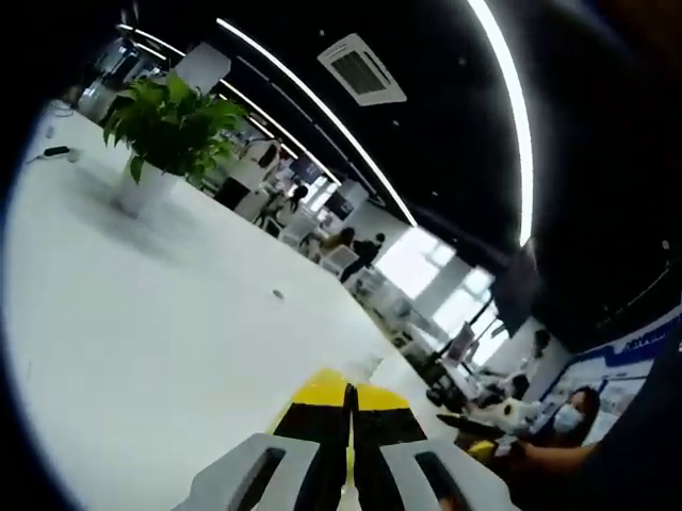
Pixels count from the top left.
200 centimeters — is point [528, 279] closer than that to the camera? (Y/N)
Y
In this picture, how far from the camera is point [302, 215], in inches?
That's 103.0 inches.
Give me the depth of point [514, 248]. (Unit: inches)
That's 122.4 inches.
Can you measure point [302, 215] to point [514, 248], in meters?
Looks like 3.407 meters.
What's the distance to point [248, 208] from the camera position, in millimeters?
Point [248, 208] sits about 2713 millimeters away.
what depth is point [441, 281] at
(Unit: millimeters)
Estimated at 4601 millimeters.
